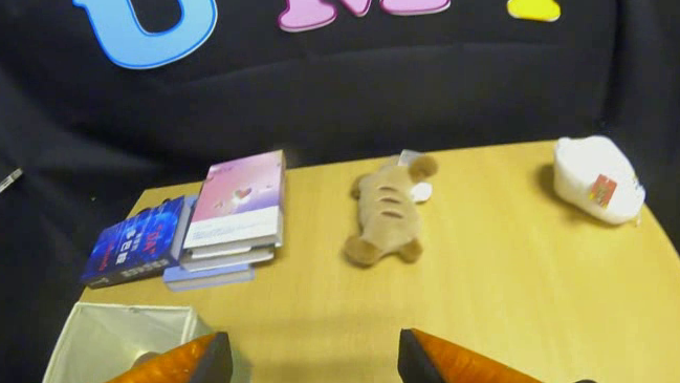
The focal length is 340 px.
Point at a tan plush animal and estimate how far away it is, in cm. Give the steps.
Location: (387, 209)
Opposite edges: (356, 203), (419, 215)
Size in the image = sqrt((419 - 356)^2 + (215 - 203)^2) = 64 px
Physical size ≈ 10.8 cm
Depth = focal length * physical size / size in the image = 340 * 10.8 / 64 = 57.4 cm
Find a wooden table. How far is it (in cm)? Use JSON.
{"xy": [536, 306], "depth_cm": 37.9}
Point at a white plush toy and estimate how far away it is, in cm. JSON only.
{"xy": [596, 182], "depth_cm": 40.2}
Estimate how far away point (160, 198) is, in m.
0.853
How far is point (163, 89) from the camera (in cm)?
71.9
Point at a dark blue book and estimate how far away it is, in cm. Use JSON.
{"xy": [139, 240], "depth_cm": 60.9}
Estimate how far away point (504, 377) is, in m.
0.091
